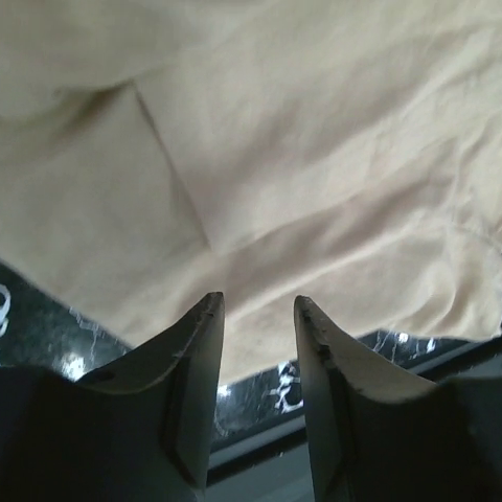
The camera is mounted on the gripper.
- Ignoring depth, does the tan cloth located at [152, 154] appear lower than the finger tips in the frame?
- No.
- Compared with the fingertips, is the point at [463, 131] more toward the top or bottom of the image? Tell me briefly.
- The point at [463, 131] is nearer the top of the image than the fingertips.
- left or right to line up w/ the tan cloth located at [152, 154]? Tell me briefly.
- Looks like left.
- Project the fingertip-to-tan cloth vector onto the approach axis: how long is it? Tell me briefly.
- Something like 0.040 m.
